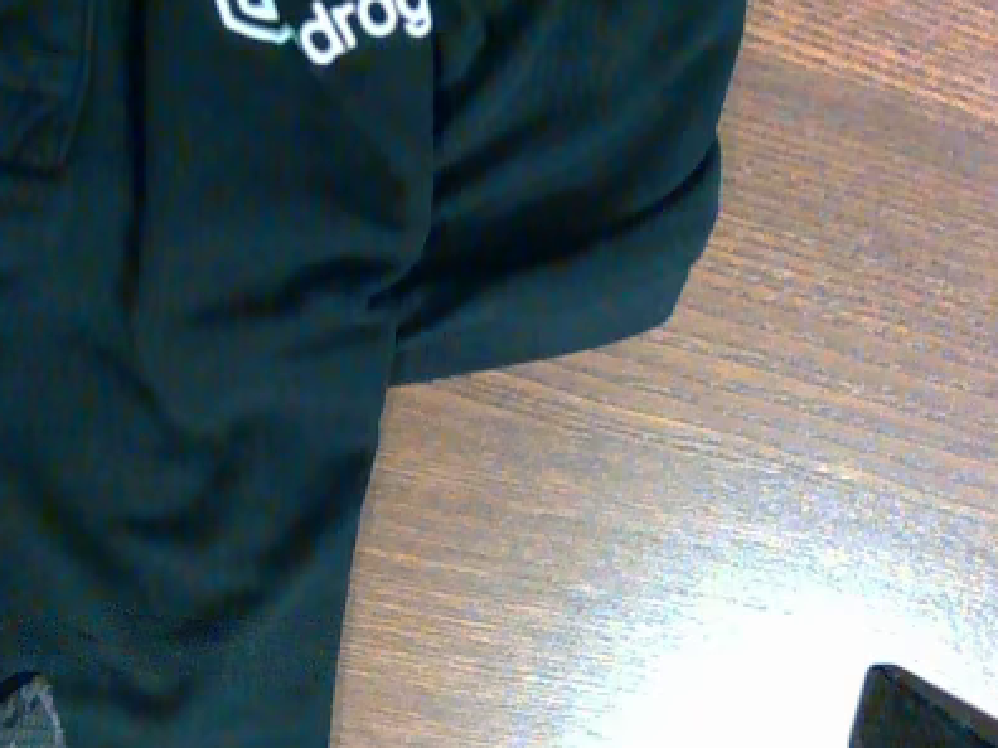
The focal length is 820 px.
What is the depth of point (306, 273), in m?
0.19
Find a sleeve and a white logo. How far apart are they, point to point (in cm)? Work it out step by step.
Sleeve: pixel (588, 56), depth ~ 18.2 cm
White logo: pixel (379, 11), depth ~ 17.4 cm
Difference in the image plane ~ 4.6 cm
Depth difference = 18.2 - 17.4 = 0.8 cm
Straight-line distance = sqrt(difference in the image plane**2 + depth difference**2) = sqrt(4.6**2 + 0.8**2) = 4.7 cm
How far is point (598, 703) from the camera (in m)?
0.24
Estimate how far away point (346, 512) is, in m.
0.21
